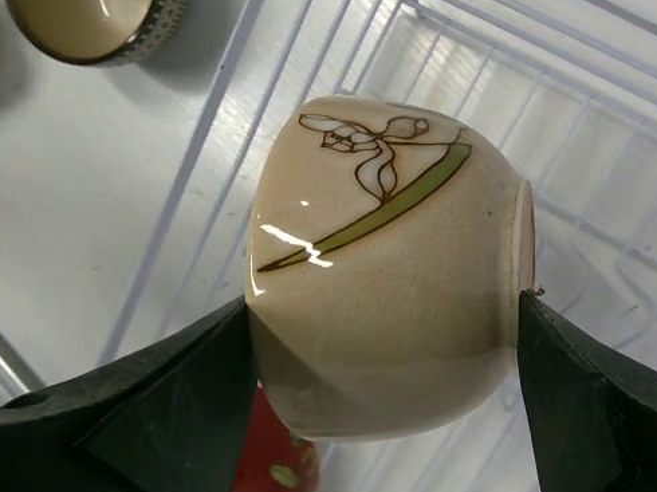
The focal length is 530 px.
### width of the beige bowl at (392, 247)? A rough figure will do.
about 0.08 m

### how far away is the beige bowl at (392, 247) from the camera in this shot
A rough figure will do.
about 0.13 m

